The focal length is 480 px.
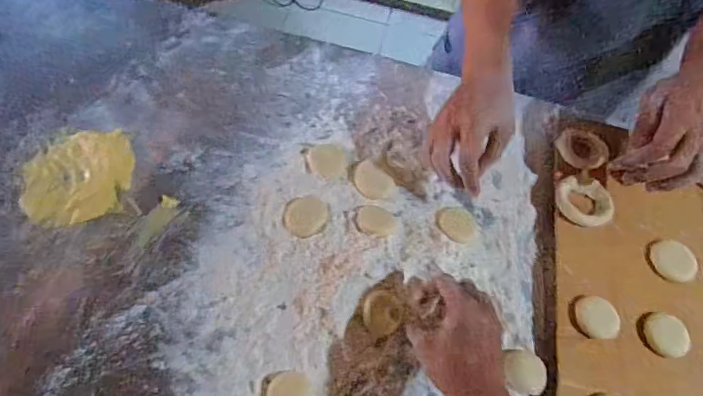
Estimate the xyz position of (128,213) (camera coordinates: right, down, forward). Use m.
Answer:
(-0.258, 0.018, 0.555)

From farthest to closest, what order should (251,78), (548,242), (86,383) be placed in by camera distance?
1. (251,78)
2. (548,242)
3. (86,383)

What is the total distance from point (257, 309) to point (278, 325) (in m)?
0.029

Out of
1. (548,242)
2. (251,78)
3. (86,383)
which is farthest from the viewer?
(251,78)

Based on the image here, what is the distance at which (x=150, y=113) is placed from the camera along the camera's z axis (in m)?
0.617

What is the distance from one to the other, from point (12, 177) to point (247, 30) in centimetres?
35.8

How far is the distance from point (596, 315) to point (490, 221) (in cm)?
15.6

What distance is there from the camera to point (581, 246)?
567 mm

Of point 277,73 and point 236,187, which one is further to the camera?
point 277,73

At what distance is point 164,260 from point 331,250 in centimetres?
18.7

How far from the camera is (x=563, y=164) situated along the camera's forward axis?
623mm

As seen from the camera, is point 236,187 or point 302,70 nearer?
point 236,187

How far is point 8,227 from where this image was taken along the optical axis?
1.739 feet

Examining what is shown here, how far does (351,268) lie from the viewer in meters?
0.517

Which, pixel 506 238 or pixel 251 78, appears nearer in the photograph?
pixel 506 238

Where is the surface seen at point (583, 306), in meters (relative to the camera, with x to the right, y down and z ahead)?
(0.255, 0.119, 0.533)

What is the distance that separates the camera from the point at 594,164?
613mm

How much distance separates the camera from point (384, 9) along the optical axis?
1962 millimetres

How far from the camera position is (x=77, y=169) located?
572 mm

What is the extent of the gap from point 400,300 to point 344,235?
97mm

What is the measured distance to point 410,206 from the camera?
599 millimetres

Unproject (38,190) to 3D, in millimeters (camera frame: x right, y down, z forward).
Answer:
(-365, -8, 557)

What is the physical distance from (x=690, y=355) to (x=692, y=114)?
0.868ft
